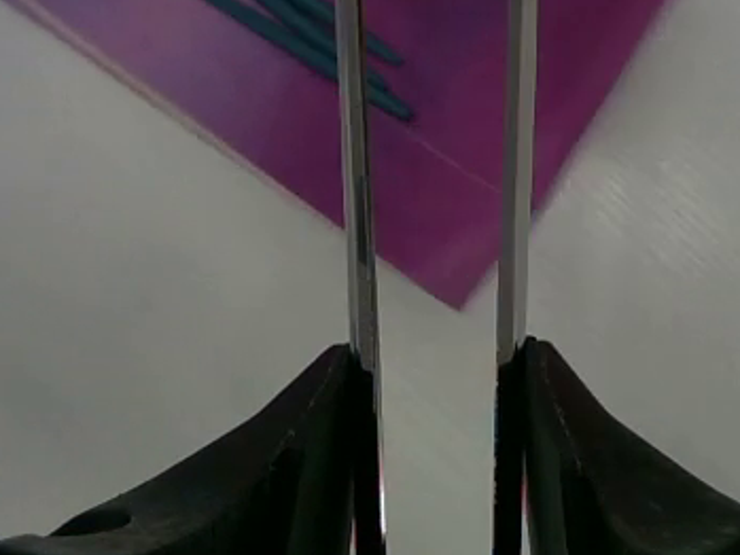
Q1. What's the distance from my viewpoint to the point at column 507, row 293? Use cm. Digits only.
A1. 31.1

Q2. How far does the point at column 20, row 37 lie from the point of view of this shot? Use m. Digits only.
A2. 0.407

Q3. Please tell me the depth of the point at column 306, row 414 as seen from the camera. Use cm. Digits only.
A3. 10.9

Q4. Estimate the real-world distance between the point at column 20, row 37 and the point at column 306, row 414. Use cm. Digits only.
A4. 36.0

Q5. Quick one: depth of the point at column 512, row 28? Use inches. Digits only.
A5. 12.0

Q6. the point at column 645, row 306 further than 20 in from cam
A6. No.

